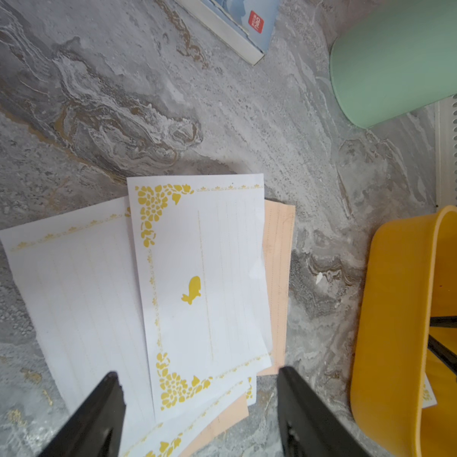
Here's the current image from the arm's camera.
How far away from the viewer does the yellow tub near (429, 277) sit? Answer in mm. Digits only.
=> 220
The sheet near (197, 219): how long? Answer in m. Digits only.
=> 0.148
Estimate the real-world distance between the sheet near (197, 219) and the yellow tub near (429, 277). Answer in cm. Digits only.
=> 20.8
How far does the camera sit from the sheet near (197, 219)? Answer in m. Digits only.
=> 0.179
